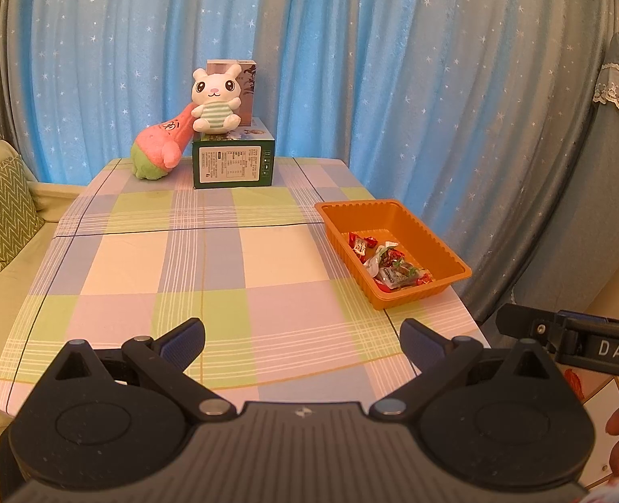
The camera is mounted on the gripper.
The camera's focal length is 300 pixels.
Is the surface at (x=240, y=113) nearer the camera than the checked table at (x=149, y=267), or is it the reverse?
=> the checked table at (x=149, y=267)
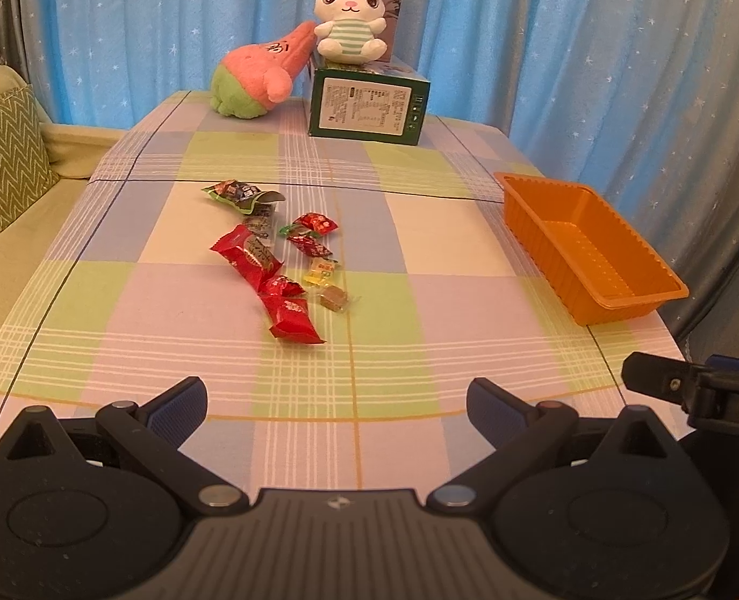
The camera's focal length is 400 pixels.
Is the pastel checked cloth at (x=159, y=341) nearer the camera than the surface at (x=505, y=178), or is it the reverse?
=> the pastel checked cloth at (x=159, y=341)
